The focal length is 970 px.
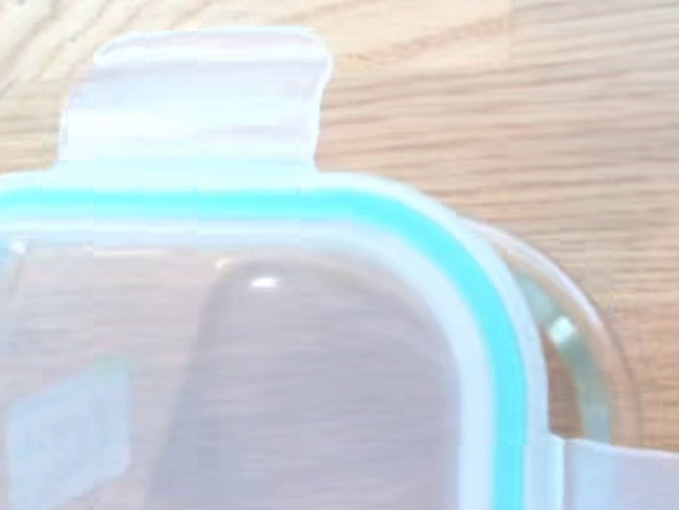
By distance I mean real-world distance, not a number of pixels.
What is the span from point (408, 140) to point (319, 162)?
0.074ft

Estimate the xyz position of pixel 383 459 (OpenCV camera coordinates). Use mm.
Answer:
(10, 46, 219)

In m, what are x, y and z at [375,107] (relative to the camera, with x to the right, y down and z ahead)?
(0.008, -0.034, 0.223)

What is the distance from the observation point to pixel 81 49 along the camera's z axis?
0.843 feet

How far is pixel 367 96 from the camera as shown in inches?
8.80

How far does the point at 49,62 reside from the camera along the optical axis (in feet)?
0.856

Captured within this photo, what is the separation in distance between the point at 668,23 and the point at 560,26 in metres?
0.023

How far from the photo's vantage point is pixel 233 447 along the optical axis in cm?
23.2

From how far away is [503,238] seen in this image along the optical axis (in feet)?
0.687

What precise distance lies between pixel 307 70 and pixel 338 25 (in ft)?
0.042

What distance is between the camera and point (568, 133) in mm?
204

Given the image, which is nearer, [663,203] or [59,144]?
[663,203]

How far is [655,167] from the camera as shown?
19.6cm

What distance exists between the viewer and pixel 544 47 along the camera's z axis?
0.206m

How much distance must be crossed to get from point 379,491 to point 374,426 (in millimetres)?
14

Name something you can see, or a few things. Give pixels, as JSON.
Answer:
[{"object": "lid", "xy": [210, 392]}]

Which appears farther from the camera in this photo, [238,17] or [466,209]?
[238,17]

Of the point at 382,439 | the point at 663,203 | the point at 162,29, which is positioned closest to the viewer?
the point at 663,203
